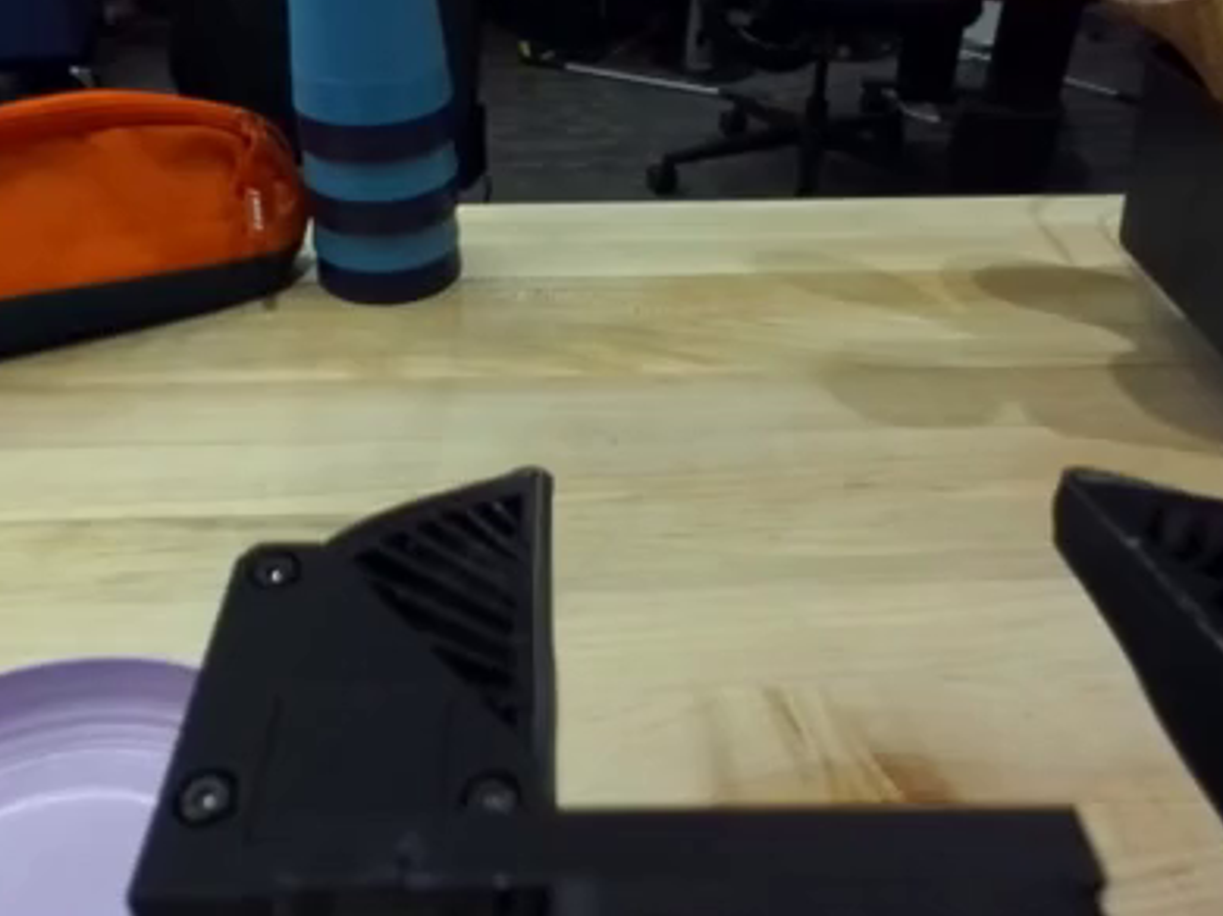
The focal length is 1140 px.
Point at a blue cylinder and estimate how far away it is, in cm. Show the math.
Location: (368, 64)
Edge pixels: (292, 82), (448, 69)
Size in the image = sqrt((448 - 292)^2 + (82 - 69)^2) = 157 px
Actual size: about 7.2 cm
Distance = focal length * actual size / size in the image = 1140 * 7.2 / 157 = 52.3 cm
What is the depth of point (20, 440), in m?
0.49
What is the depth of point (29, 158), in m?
0.53
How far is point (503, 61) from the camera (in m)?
3.47
